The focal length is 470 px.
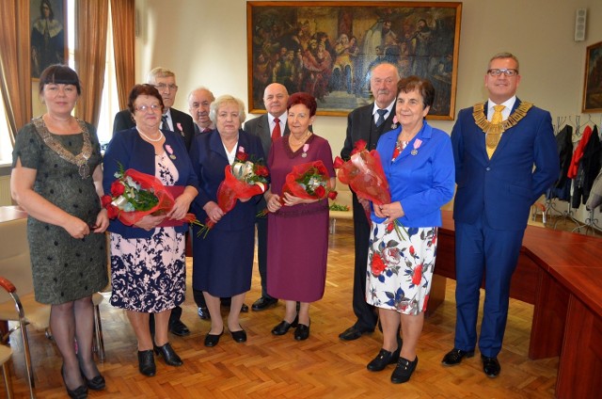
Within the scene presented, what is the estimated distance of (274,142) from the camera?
10.4 feet

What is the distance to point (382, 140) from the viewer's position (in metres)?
2.71

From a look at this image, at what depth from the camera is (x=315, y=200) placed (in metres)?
2.99

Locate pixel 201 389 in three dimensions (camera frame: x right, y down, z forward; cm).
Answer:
(-56, 108, 266)

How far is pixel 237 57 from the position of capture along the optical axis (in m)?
8.06

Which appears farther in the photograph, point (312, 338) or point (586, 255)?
point (312, 338)

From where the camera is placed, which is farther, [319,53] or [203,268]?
[319,53]

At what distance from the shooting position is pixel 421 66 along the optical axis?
7.54 meters

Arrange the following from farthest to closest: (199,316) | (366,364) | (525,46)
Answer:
1. (525,46)
2. (199,316)
3. (366,364)

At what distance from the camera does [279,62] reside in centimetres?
786

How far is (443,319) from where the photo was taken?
3781mm

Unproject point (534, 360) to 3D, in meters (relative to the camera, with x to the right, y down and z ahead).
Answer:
(1.53, 1.06, 3.07)

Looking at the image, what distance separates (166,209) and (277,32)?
5.99 metres

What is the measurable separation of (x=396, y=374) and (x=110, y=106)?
6.96m

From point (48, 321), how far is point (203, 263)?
0.95m

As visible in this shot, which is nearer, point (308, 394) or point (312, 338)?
point (308, 394)

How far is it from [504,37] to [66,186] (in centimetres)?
726

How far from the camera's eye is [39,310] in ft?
8.63

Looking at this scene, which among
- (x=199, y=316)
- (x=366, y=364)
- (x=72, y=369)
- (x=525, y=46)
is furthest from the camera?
(x=525, y=46)

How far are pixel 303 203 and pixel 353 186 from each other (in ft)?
1.91

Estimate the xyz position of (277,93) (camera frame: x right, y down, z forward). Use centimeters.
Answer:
(-19, -82, 365)

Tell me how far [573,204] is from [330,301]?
13.5 ft

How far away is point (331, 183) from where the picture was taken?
9.99 feet
